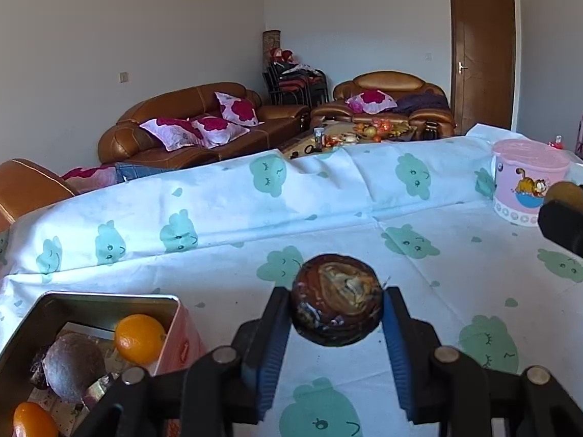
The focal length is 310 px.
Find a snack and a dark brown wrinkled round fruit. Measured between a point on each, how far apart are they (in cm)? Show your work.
Snack: pixel (139, 334), depth ~ 16.6 cm
Dark brown wrinkled round fruit: pixel (337, 292), depth ~ 10.9 cm
Offset across the image ~ 14.0 cm
Depth offset = 16.6 - 10.9 = 5.7 cm
Straight-line distance = sqrt(offset across the image**2 + depth offset**2) = sqrt(14.0**2 + 5.7**2) = 15.1 cm
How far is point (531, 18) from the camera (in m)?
2.649
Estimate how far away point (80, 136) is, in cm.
170.2
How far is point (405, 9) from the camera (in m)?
3.334
